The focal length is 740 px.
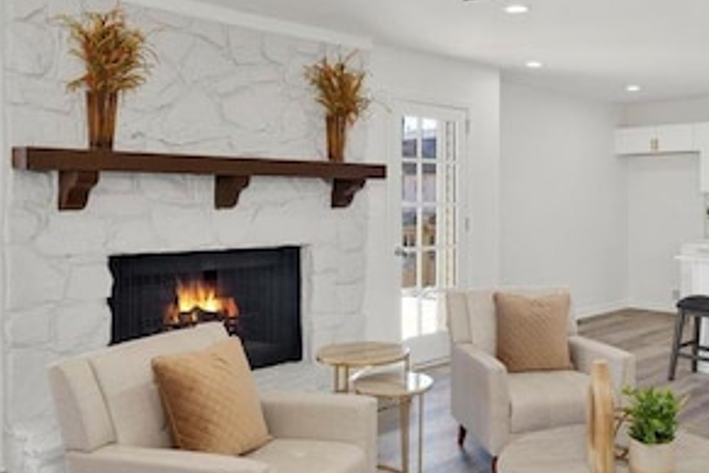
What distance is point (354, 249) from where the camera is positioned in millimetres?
5361

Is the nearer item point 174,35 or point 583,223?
point 174,35

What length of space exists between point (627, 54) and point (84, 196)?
392 centimetres

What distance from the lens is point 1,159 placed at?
13.4 feet

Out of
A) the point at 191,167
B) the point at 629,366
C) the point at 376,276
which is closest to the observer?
the point at 629,366

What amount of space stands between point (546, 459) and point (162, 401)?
54.6 inches

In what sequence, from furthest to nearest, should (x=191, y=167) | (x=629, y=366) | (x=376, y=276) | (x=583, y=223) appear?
(x=583, y=223) > (x=376, y=276) > (x=191, y=167) > (x=629, y=366)

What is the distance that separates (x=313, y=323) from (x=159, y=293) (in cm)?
103

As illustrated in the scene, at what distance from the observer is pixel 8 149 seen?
4068 mm

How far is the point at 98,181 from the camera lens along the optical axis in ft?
13.9

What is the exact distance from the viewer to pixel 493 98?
621 centimetres

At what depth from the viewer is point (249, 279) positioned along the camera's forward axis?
197 inches

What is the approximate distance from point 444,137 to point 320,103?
4.17 ft

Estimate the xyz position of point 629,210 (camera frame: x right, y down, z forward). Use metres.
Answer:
(3.33, -0.31, 8.49)

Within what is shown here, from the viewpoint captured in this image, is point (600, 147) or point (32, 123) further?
point (600, 147)

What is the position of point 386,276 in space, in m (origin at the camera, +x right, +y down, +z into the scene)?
(0.26, 0.30, 5.58)

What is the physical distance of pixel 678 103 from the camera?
7916 millimetres

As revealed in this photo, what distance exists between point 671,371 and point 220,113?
11.9 feet

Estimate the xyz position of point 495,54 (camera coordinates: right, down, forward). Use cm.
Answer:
(112, -142, 565)

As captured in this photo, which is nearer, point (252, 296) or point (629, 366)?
point (629, 366)

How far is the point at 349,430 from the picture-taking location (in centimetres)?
299

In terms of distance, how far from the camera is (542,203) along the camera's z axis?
7502mm

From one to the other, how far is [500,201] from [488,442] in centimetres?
383
